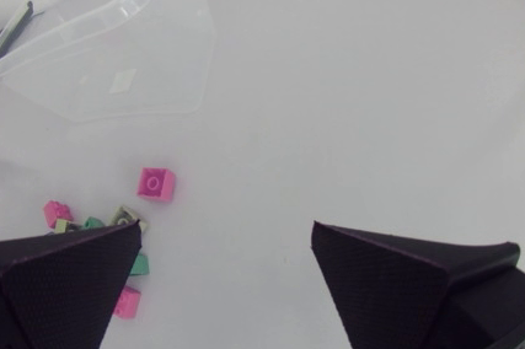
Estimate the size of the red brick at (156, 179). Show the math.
Physical size: about 3.5 cm
Opposite edges: (153, 200), (159, 167)
Size in pixels = sqrt((159 - 153)^2 + (200 - 167)^2) = 34 px
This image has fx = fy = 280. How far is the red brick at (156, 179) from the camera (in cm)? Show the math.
Depth = focal length * physical size / size in pixels = 280 * 3.5 / 34 = 28.8 cm
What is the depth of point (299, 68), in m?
0.304
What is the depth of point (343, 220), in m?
0.230
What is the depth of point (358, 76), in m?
0.278
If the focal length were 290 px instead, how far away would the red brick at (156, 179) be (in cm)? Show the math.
Depth = focal length * physical size / size in pixels = 290 * 3.5 / 34 = 29.9 cm
